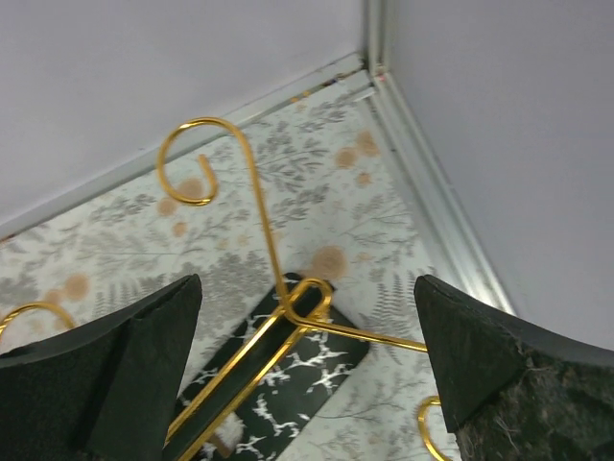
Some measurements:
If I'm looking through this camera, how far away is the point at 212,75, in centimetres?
46.5 centimetres.
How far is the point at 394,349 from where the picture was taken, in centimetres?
45.7 centimetres.
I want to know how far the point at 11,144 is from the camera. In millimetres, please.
434 millimetres.
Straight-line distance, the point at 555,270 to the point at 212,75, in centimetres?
43.7 centimetres.
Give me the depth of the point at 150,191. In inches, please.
21.2 inches.
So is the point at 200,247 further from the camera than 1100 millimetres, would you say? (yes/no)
No.
